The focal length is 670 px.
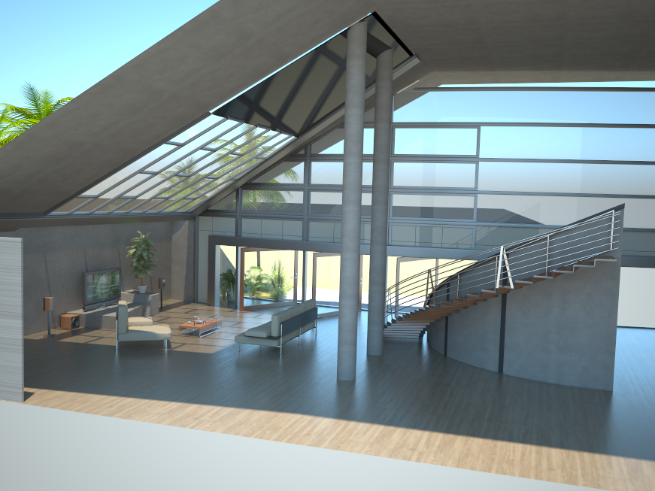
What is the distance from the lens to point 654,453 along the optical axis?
9.67 meters

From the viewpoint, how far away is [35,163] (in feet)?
40.2

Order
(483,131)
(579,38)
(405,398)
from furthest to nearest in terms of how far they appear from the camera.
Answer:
1. (483,131)
2. (579,38)
3. (405,398)

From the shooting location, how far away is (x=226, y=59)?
38.2 feet

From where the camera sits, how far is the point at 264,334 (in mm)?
14873

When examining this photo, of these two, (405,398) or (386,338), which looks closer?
(405,398)

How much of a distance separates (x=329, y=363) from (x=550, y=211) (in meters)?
7.84

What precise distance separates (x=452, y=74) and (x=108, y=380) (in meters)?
12.1

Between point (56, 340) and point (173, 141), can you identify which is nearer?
point (173, 141)

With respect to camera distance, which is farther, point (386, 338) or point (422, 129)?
point (422, 129)

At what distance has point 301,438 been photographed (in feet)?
32.4

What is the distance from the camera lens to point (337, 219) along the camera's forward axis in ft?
64.3

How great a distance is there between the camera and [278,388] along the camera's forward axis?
12465 millimetres

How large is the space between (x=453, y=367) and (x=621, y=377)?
3.50 meters

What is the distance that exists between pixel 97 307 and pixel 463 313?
9958mm

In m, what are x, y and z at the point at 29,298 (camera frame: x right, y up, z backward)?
(-7.30, -1.29, -16.44)

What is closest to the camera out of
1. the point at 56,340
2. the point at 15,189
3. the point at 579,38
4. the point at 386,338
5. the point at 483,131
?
the point at 15,189

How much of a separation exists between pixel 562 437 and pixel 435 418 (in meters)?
1.99

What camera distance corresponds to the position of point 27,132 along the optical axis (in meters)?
10.9

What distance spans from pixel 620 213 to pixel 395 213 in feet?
24.3

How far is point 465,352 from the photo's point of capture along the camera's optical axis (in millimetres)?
14751

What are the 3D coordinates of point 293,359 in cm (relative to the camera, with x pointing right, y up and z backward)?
(-75, -251, -1475)

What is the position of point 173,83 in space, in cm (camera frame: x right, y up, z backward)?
(-267, 281, -1160)
